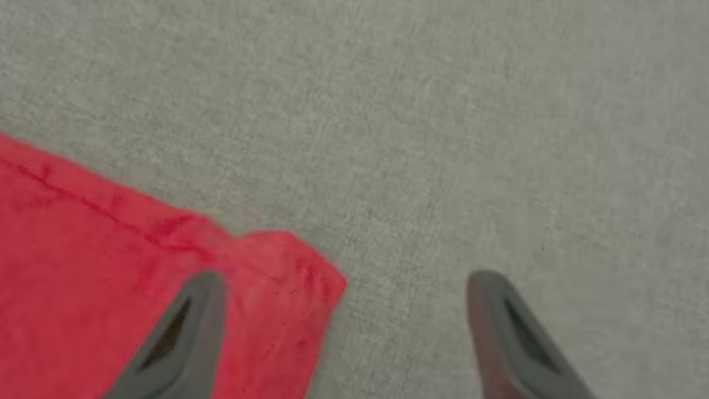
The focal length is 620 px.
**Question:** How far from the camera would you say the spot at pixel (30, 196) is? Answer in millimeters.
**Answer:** I'd estimate 198 mm.

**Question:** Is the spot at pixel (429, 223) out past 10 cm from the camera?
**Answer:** Yes

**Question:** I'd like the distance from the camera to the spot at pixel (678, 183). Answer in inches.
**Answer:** 10 in, roughly.

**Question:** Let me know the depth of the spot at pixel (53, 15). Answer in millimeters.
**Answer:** 224 mm, roughly.

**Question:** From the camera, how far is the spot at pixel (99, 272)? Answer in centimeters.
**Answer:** 19 cm or so.

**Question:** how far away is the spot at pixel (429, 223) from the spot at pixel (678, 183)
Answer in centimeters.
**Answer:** It comes to 11 cm.

